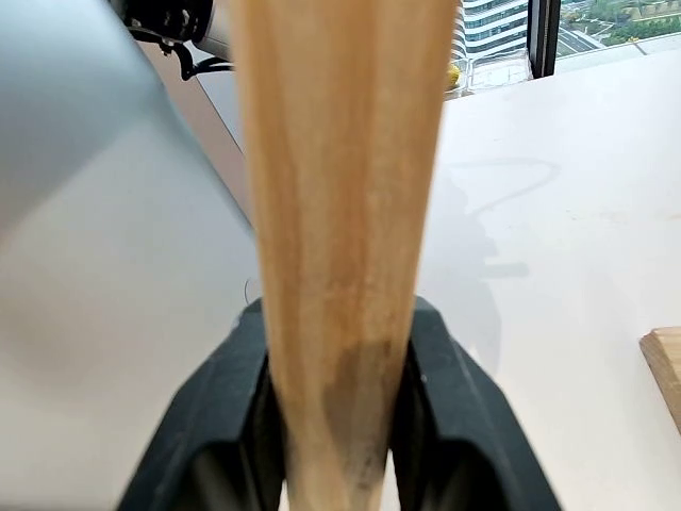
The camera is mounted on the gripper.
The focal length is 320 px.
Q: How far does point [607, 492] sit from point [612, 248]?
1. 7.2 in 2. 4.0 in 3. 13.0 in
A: 1. 7.2 in
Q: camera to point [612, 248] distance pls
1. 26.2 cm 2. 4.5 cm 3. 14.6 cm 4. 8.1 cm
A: 1. 26.2 cm
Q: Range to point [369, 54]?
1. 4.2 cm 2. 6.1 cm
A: 1. 4.2 cm
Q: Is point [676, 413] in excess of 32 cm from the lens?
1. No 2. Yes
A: 1. No
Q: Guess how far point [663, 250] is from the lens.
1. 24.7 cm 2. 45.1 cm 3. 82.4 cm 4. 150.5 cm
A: 1. 24.7 cm
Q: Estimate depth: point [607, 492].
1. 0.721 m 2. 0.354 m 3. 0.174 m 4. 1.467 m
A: 3. 0.174 m
